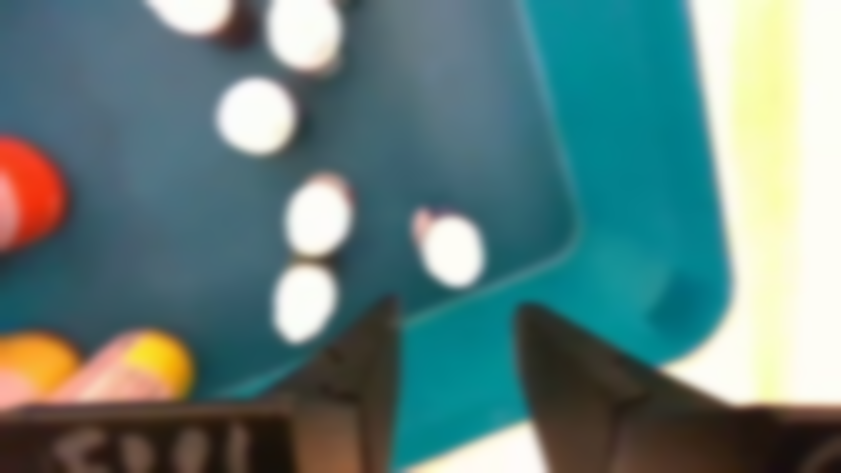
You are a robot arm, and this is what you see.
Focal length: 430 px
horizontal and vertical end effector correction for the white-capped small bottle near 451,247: 0.2 centimetres to the left, then 1.0 centimetres up
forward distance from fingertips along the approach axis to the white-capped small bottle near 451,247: 2.2 centimetres
